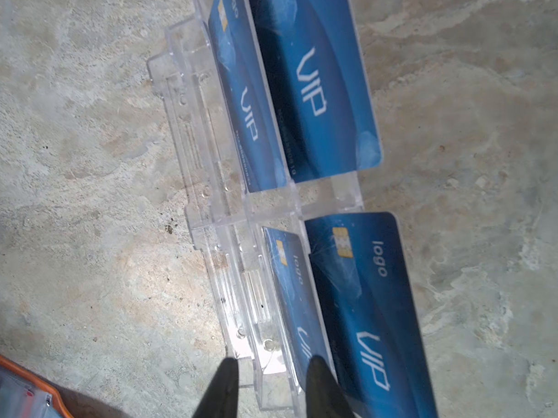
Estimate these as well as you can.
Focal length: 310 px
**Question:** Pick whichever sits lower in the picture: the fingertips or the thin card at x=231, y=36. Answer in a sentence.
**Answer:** The fingertips are lower in the picture.

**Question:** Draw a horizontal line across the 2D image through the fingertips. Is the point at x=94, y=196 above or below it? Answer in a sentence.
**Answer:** The point at x=94, y=196 appears above the fingertips in the 2D image.

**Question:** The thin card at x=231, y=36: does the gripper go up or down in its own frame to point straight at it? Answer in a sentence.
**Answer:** You'd move up.

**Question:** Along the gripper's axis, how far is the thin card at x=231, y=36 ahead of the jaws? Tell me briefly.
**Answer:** About 8.6 cm, forward only.

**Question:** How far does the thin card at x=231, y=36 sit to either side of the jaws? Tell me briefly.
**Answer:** Looks like 1.3 cm left.

